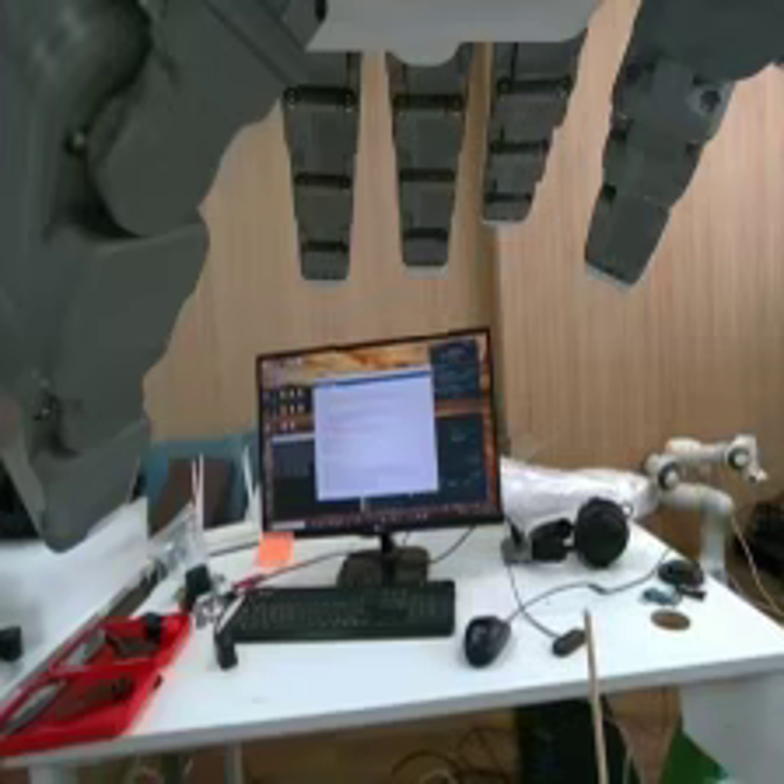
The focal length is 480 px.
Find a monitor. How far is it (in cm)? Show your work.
Location: (376, 439)
Endpoints: (259, 458), (496, 432)
Size in the image = sqrt((496 - 259)^2 + (458 - 432)^2) = 238 px
Actual size: about 52.5 cm
Distance = focal length * actual size / size in the image = 480 * 52.5 / 238 = 105.9 cm
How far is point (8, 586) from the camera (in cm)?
92.1
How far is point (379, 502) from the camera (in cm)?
104.3
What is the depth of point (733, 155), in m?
2.561
